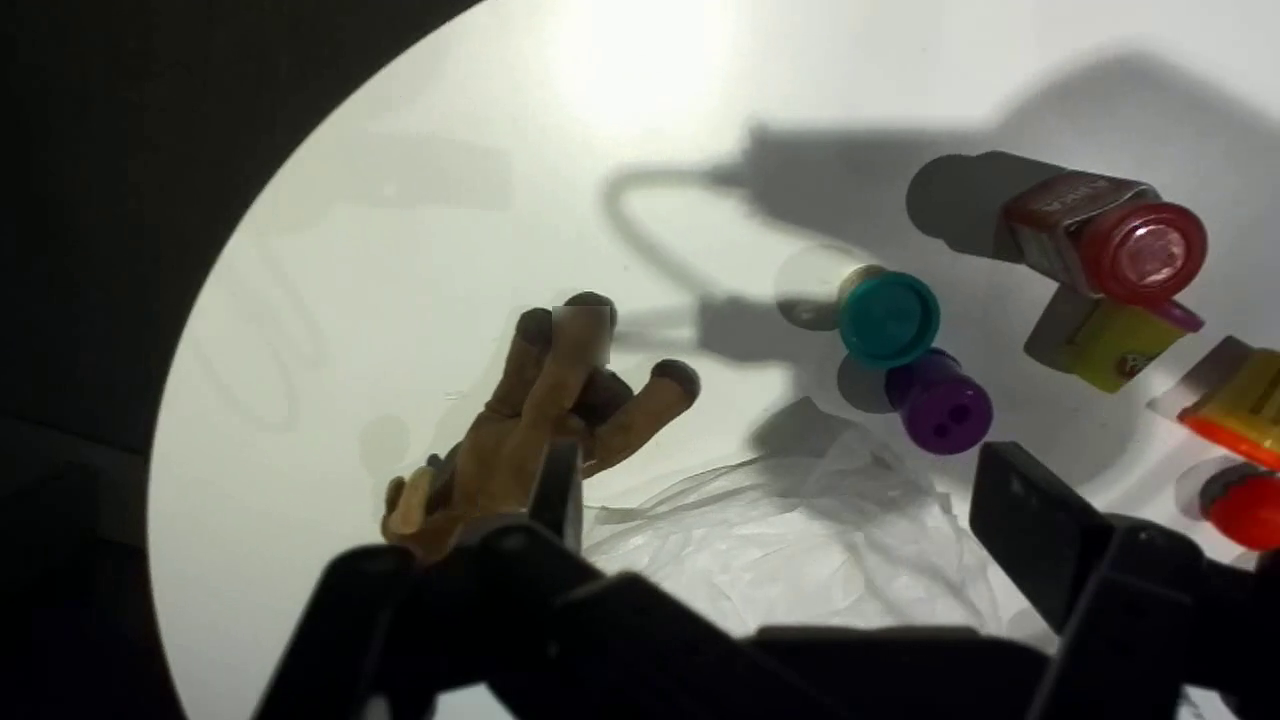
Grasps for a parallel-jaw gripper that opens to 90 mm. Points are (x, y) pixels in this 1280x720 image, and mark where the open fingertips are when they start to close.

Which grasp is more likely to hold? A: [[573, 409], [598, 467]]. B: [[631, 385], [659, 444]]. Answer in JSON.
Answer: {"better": "B", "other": "slips"}

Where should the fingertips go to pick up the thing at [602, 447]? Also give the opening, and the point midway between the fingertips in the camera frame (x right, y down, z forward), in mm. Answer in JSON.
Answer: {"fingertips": [[617, 384], [654, 453]], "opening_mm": 48, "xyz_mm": [-4, 33, 434]}

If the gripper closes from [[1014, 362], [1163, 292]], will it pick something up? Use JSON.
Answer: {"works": false, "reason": "slips"}

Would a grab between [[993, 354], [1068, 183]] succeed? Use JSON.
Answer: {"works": false, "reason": "slips"}

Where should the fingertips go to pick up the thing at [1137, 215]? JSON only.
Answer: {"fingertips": [[1074, 326], [1160, 147]]}

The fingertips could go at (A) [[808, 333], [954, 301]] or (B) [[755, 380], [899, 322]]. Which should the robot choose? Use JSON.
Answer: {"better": "A", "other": "finger_hits_object"}

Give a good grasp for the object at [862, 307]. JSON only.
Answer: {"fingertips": [[824, 346], [934, 267]]}

